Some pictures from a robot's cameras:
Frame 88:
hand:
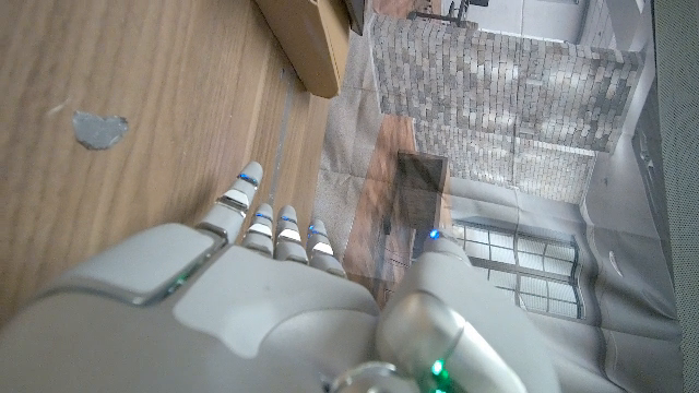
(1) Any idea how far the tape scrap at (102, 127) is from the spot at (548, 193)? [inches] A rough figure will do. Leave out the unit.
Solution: 30
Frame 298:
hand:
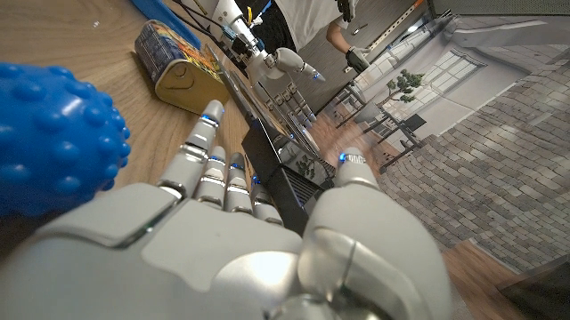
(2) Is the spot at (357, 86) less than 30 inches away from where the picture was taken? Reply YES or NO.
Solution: NO.
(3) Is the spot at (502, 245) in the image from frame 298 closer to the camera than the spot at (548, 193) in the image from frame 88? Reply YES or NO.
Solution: YES.
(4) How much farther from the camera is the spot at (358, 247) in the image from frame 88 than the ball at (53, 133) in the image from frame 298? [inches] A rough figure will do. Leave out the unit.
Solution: 20
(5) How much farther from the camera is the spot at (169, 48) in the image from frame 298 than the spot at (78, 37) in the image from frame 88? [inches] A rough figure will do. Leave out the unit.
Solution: 5
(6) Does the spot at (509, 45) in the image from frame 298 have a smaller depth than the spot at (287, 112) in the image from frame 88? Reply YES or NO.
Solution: NO.
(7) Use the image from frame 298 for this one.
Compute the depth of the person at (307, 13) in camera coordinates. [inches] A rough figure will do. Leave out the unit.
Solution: 43
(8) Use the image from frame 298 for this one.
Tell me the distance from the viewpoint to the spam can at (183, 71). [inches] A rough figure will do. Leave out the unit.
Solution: 9
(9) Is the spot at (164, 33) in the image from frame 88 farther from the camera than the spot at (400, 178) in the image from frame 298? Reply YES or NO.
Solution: NO.
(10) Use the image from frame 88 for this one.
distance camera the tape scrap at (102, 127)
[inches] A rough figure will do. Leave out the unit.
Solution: 4
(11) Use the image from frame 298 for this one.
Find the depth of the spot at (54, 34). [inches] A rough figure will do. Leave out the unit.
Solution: 7
